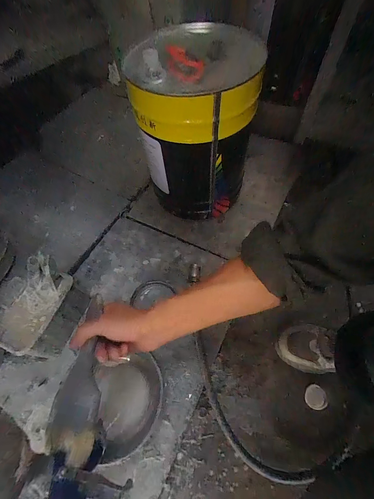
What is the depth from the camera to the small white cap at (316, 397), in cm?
48.7
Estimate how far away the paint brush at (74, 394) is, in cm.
30.0
